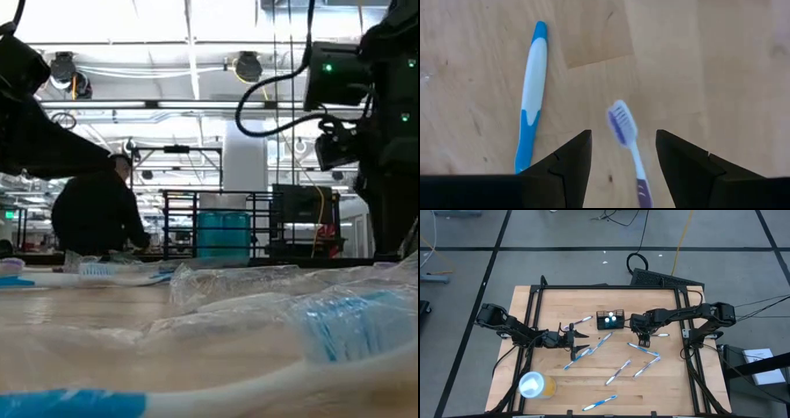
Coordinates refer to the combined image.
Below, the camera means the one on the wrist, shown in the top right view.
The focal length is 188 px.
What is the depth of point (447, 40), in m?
0.130
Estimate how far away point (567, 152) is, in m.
0.074
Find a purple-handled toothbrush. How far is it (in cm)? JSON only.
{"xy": [626, 141], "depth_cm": 14.5}
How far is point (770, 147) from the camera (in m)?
0.145
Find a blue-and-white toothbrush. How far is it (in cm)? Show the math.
Pixel: (531, 92)
Opposite edges: (522, 96), (542, 99)
Size in pixels = sqrt((542 - 522)^2 + (99 - 96)^2) = 20 px
Real size ≈ 1.4 cm
Depth = focal length * real size / size in pixels = 188 * 1.4 / 20 = 13.2 cm
